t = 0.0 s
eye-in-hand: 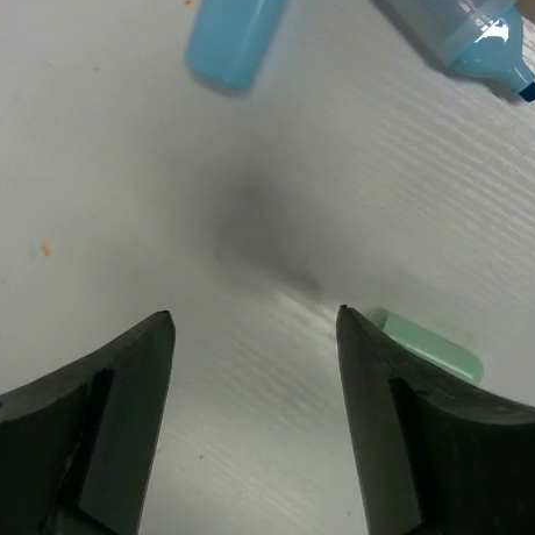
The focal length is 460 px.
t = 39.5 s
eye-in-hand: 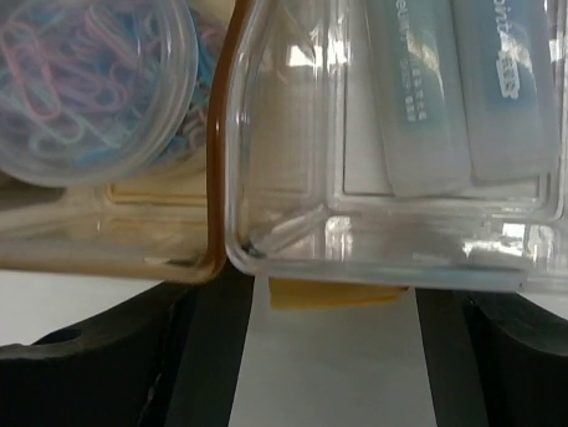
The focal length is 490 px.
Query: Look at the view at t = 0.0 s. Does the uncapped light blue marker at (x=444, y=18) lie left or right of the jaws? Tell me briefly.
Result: My answer: right.
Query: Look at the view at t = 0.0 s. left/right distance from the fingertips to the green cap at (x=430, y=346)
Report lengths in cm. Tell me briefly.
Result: Roughly 6.4 centimeters right for the green cap at (x=430, y=346).
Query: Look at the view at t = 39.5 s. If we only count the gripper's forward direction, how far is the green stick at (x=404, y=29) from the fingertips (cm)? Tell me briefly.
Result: About 3.3 centimeters.
